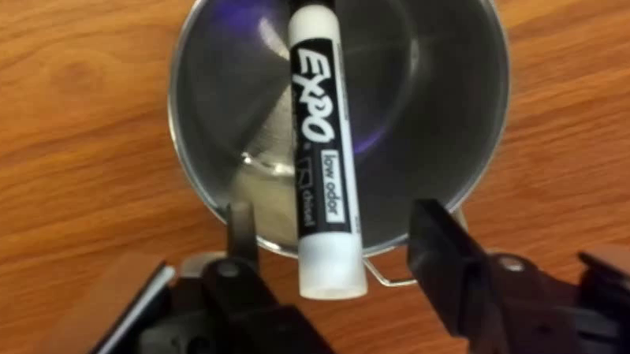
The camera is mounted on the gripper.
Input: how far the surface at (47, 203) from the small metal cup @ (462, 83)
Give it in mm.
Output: 162
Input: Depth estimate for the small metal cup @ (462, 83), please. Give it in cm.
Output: 18.6
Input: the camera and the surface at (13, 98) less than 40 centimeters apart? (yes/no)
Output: Yes
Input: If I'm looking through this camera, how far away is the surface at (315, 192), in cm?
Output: 15.9
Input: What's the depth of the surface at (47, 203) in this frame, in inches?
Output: 8.8
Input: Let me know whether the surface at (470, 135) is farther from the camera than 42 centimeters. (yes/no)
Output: No
